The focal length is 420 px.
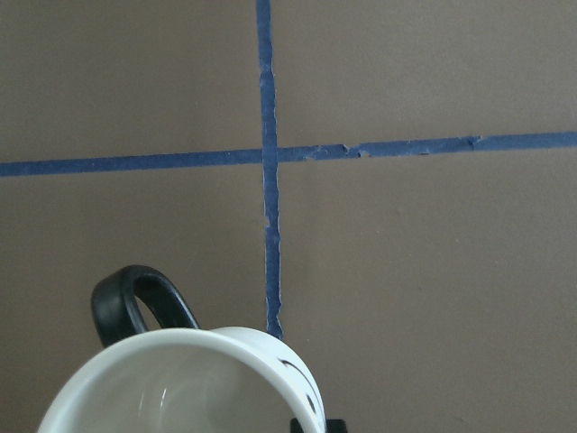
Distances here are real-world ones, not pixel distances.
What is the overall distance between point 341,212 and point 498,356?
0.127 metres

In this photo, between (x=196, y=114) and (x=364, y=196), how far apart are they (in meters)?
0.125

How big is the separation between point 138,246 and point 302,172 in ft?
0.386

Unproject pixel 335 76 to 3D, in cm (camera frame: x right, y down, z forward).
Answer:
(3.2, -9.5, 28.0)

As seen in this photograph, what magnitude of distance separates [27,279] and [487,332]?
0.967 ft

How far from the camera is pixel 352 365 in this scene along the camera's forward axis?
25.4 cm

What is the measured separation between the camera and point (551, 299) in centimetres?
25.1

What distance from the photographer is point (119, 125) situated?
0.939ft

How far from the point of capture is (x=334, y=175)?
10.65 inches

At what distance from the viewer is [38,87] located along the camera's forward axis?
0.967 feet

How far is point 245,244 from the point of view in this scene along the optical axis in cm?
26.9

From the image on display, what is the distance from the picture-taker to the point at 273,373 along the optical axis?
13.3cm

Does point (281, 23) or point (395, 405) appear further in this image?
point (281, 23)

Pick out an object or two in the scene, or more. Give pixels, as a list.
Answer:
- mug (179, 379)

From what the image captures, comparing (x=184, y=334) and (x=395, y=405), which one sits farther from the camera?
(x=395, y=405)

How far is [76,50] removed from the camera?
297 millimetres

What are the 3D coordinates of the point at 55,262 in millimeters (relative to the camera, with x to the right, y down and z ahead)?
(-154, 30, 277)

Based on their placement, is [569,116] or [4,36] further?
[4,36]
